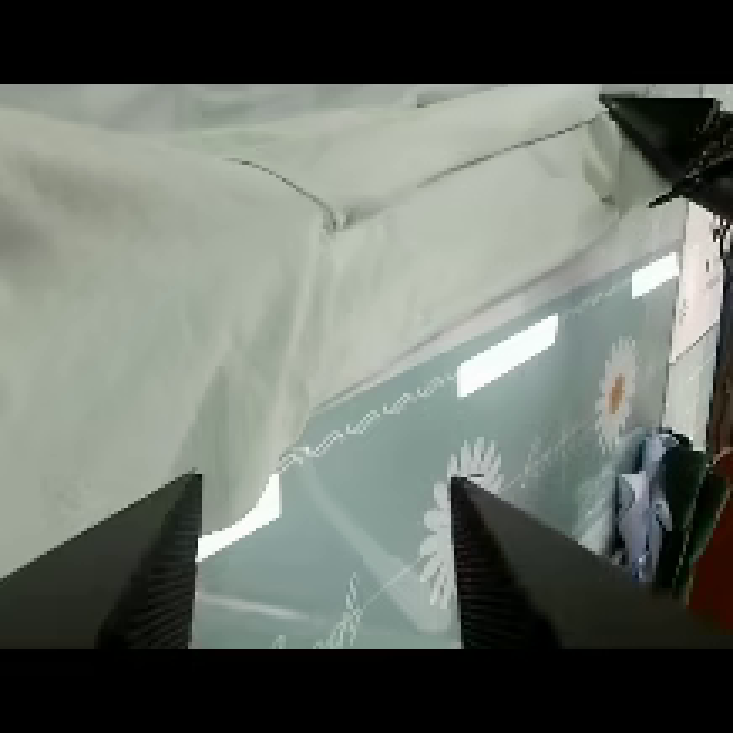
Judge whether point <405, 492> lies more than 20 cm away from the camera. True or false? -> true
What depth would a depth sensor at the camera report for point <166, 274>? Reply in plain English. -> Around 29.7 cm.
Does point <102, 109> or point <381, 559> sit farther from the camera? Reply in plain English. -> Looks like point <381, 559>.
Compared with point <445, 425>, is point <82, 334> closer to the camera? True or false? -> true
I'd like the distance from the camera to point <25, 193>. Reply in plain English. -> 24.5 cm or so.
Compute the norm of the vector from point <82, 334> to point <445, 425>. Reply in plain English. -> Looks like 28.4 cm.
From point <25, 193>, how far is point <102, 109>? Reply in plain English. -> Just about 4.1 cm.
